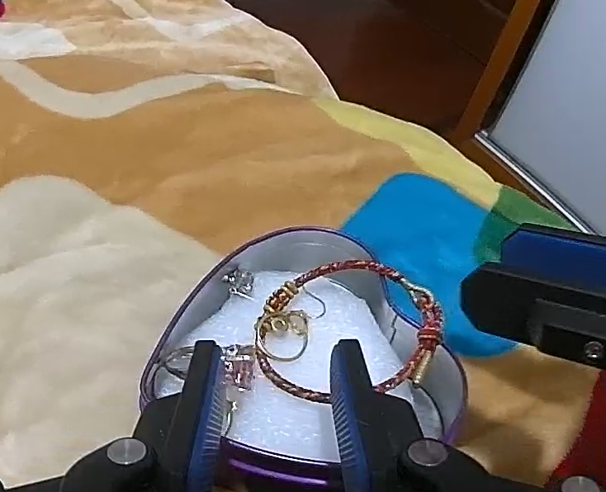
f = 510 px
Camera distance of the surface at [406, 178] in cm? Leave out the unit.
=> 26.9
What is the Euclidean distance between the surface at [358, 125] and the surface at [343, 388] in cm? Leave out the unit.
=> 21.8
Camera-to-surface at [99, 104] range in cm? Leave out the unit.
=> 25.0
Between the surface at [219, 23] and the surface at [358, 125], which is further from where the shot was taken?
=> surface at [219, 23]
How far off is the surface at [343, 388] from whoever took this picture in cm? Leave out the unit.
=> 10.4
